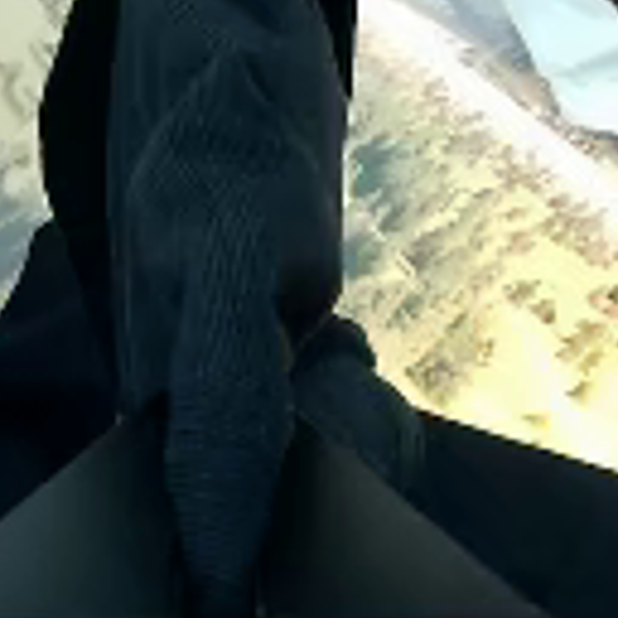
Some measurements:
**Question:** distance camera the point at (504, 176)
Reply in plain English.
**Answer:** From the lens, the point at (504, 176) is about 56.3 cm away.

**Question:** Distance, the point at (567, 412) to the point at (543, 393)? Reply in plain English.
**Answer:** A straight line from the point at (567, 412) to the point at (543, 393) would be 1.4 cm long.

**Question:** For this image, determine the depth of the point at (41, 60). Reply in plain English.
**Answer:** Relative to the camera, the point at (41, 60) sits at a depth of 76.5 cm.

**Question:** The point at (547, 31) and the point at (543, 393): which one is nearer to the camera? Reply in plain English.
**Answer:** In the comparison between the point at (547, 31) and the point at (543, 393), the closer to the camera is the point at (543, 393).

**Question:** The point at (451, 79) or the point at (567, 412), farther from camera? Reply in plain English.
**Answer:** Given the point at (451, 79) and the point at (567, 412), the farther one from the lens is the point at (451, 79).

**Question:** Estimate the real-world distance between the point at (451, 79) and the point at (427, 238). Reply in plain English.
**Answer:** distance from the point at (451, 79) to the point at (427, 238) is roughly 10.5 cm

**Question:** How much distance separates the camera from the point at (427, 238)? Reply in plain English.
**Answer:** Measured from the camera, the point at (427, 238) is 55.8 cm away.

